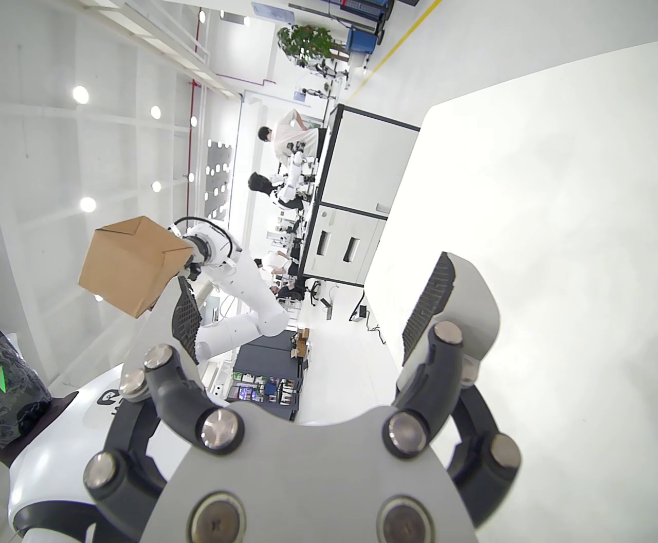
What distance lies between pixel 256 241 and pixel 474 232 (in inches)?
260.61

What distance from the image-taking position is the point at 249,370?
15.824 feet

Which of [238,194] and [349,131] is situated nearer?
[349,131]

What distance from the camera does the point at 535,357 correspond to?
269 millimetres

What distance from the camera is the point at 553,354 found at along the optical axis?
0.822 feet

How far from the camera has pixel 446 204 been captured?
0.509m

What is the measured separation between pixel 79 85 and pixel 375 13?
14.962ft

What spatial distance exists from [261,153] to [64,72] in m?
4.384

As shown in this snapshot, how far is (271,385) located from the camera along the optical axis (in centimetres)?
482.2

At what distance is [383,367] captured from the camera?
2181 millimetres

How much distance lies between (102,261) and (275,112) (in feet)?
24.236

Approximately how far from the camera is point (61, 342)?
3.413 meters

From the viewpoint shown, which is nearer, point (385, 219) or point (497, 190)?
point (497, 190)

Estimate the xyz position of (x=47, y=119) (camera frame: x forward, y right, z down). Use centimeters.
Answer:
(274.5, -325.1, -171.0)

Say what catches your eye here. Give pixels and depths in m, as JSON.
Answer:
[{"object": "carton", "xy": [131, 265], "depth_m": 0.266}]

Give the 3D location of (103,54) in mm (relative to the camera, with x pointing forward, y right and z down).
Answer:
(3227, -3016, -2934)

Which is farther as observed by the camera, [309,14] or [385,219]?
[309,14]

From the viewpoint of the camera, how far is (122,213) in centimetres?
417.8
